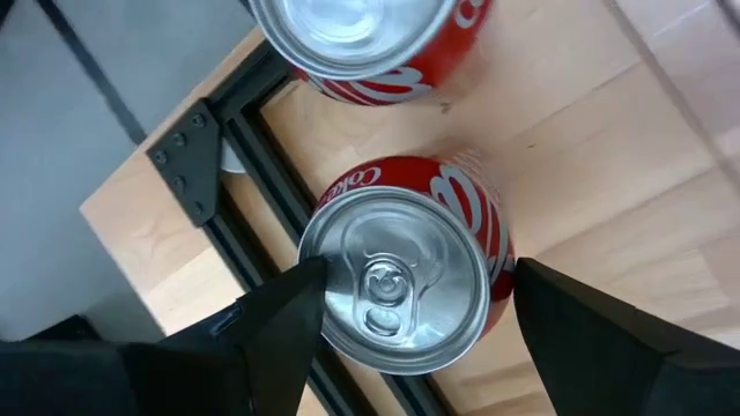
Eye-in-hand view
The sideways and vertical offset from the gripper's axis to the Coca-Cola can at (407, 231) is 0.001 metres to the left and 0.015 metres up.
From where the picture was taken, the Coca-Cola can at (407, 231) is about 0.104 metres away.
